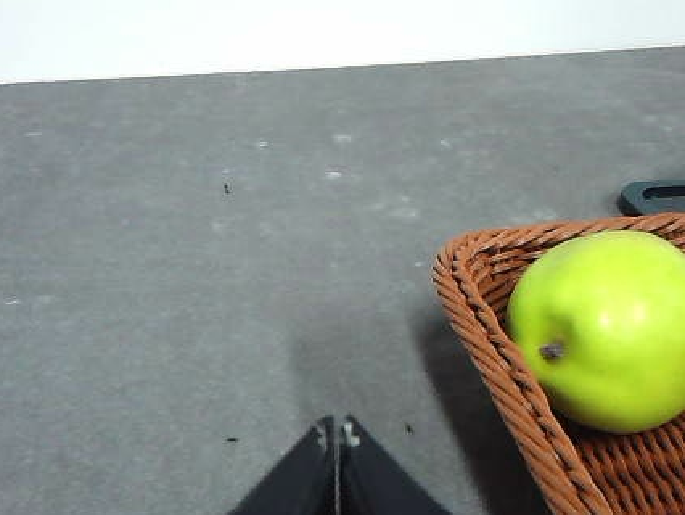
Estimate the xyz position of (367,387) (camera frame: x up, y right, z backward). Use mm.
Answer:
(-58, 11, -323)

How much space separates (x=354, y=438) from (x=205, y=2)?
65.2 centimetres

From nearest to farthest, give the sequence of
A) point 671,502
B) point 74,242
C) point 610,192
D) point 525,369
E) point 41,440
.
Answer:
point 525,369 → point 671,502 → point 41,440 → point 74,242 → point 610,192

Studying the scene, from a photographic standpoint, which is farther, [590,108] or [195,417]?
[590,108]

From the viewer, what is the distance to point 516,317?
0.263 metres

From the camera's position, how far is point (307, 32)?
0.728 metres

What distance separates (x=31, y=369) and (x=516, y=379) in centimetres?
22.7

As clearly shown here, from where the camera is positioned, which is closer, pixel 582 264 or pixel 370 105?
pixel 582 264

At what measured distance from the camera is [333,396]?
317 millimetres

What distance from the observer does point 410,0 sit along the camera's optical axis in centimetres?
72.8

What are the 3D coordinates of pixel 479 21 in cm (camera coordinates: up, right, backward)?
(23.6, 13.8, -75.0)

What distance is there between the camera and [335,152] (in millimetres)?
559

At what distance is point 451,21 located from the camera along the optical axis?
74.5cm

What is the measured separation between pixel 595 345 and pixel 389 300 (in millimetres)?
155

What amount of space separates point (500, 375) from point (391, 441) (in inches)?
3.16

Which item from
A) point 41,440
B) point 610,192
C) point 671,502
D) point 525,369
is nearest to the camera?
point 525,369

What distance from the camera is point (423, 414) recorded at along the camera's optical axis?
307 millimetres

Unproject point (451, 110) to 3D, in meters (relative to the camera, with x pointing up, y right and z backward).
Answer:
(0.127, 0.094, -0.640)

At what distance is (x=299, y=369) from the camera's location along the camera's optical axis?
1.096 ft

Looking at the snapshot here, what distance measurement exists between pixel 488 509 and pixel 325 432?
6.41 inches

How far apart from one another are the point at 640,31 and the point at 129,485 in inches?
28.27

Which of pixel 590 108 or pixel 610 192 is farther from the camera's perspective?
pixel 590 108

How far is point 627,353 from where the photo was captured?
0.238 m
